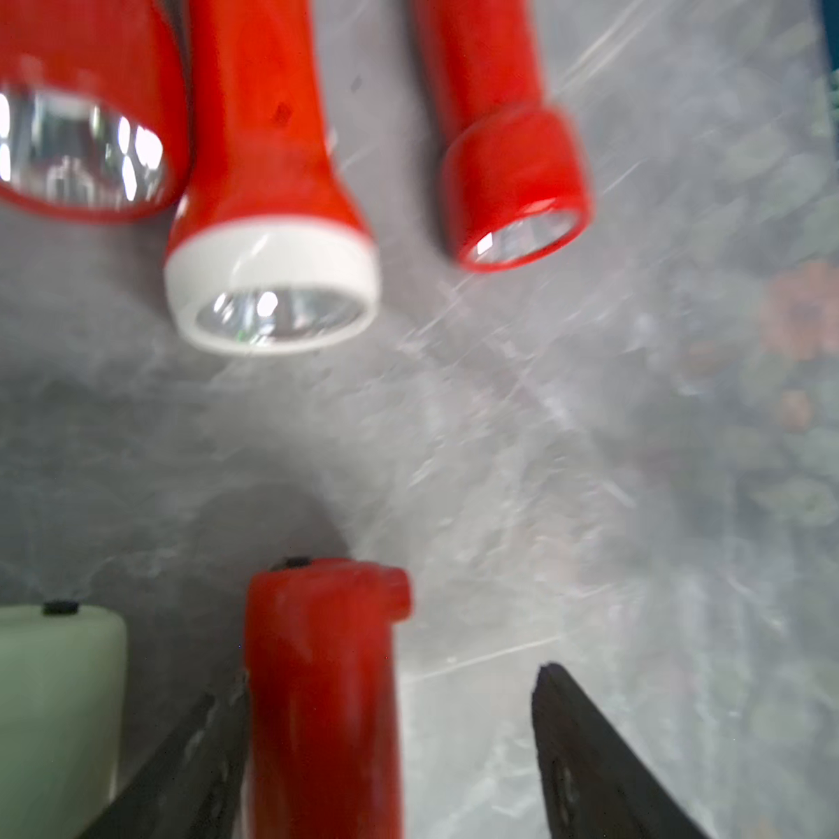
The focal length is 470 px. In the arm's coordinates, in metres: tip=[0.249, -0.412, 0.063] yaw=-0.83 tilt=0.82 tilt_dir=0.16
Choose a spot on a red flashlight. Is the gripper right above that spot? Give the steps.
Red flashlight: pixel (318, 654)
Where the gripper would land: (394, 682)
Error right in the image ~ -0.017 m
Error up in the image ~ 0.007 m
Image right, in the arm's axes = (cos(yaw), sin(yaw)) = (cos(-0.83), sin(-0.83)) = (0.675, -0.738)
Image up, in the arm's axes = (-sin(yaw), cos(yaw)) = (0.738, 0.675)
Move = error right * image right + error up * image up = -0.017 * (0.675, -0.738) + 0.007 * (0.738, 0.675) = (-0.006, 0.017) m
Goal = tip + move = (0.249, -0.412) + (-0.006, 0.017) = (0.243, -0.395) m
Distance to move = sqrt((-0.006)**2 + 0.017**2) = 0.018 m
Lined up (within 0.02 m)? 0.018 < 0.02, so yes
